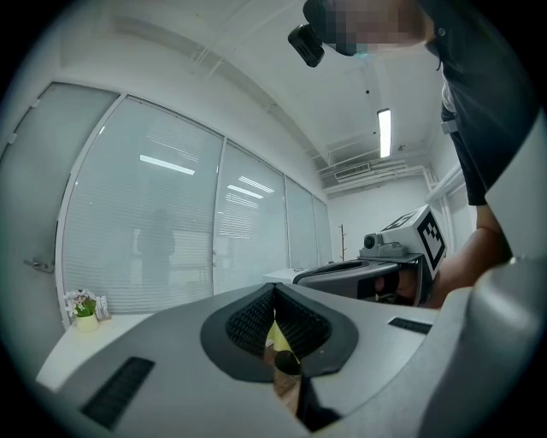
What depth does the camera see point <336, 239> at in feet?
approximately 9.7 feet
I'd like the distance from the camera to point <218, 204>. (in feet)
approximately 3.3 feet
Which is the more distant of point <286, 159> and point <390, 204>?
point <390, 204>
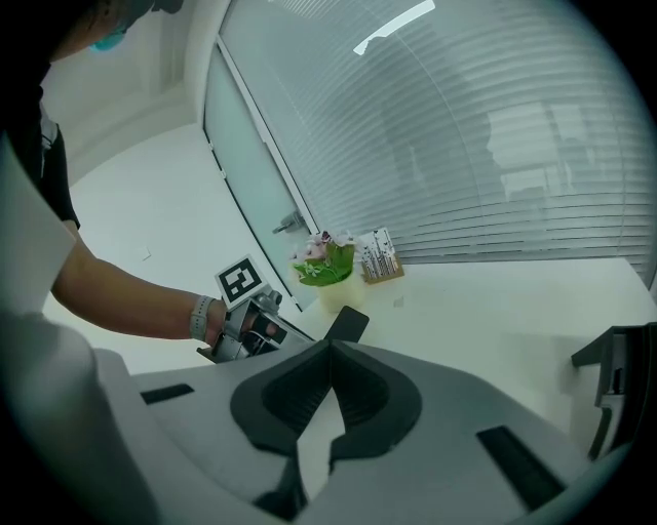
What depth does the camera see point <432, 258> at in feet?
approximately 1.2 feet
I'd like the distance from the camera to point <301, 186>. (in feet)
approximately 1.8 feet
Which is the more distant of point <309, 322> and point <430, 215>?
point <309, 322>
